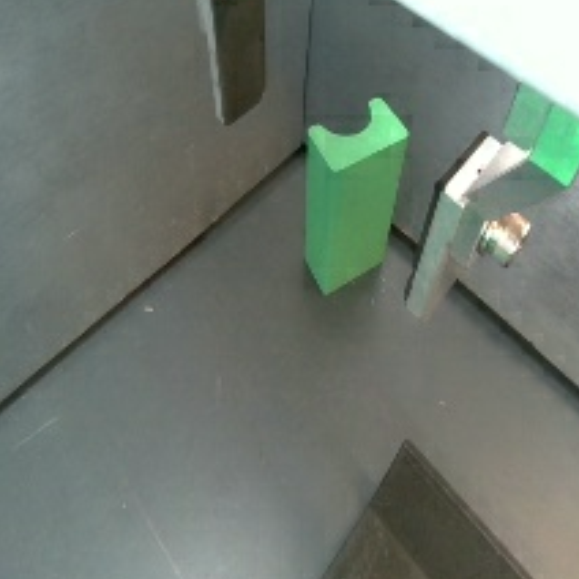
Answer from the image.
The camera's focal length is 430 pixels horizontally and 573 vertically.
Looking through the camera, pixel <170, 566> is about 25.7 centimeters away.
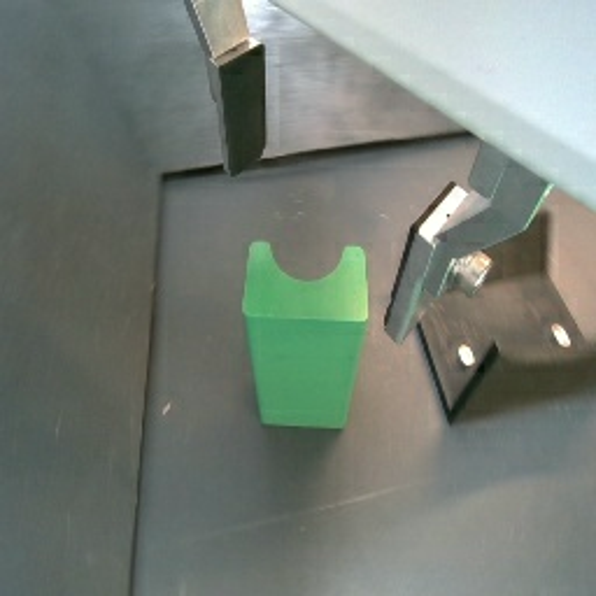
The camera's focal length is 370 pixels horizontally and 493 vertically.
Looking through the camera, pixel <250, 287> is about 17.7 centimeters away.
